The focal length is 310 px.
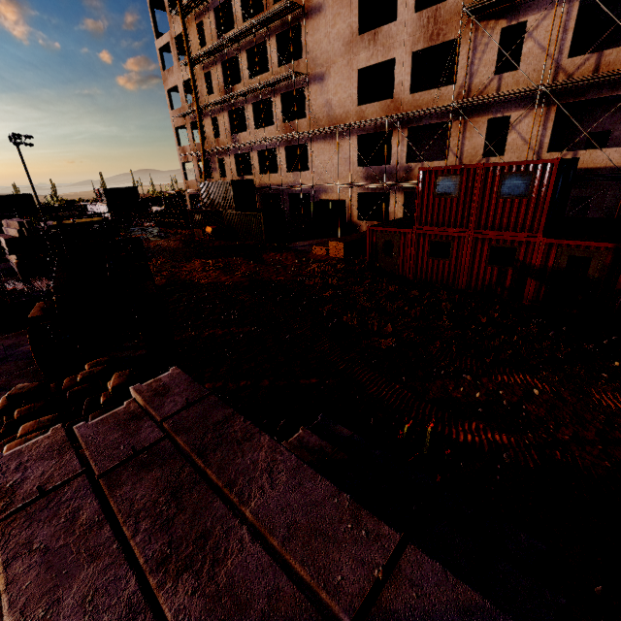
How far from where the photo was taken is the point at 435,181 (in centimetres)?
1310

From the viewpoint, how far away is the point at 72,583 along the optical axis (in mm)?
1860

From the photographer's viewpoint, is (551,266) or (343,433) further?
(551,266)

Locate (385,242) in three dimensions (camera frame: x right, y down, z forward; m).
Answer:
(3.78, -3.44, 15.62)

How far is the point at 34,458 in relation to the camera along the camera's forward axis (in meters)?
2.75

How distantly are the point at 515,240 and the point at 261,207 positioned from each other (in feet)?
86.5

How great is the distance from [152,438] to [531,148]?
21.7m

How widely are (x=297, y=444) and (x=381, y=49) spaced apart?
24.7 m

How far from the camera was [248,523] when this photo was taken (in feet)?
7.32

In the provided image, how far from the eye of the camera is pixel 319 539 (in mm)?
2002

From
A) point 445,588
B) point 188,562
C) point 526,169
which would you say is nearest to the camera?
point 445,588

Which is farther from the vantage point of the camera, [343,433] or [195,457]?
[343,433]

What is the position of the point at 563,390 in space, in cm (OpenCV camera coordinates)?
(618, 196, 760)

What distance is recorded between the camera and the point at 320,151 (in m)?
25.8

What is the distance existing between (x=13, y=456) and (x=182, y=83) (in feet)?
145

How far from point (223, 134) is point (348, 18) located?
1731 centimetres

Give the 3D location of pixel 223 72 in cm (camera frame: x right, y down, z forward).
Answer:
(-856, -2348, 3061)

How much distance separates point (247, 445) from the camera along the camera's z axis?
108 inches

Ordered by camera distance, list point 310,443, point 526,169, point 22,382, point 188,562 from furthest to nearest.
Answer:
point 526,169 → point 22,382 → point 310,443 → point 188,562

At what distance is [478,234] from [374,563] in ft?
43.8

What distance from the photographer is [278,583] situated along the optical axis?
1.80 meters

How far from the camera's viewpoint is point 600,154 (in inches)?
594

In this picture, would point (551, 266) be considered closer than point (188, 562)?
No
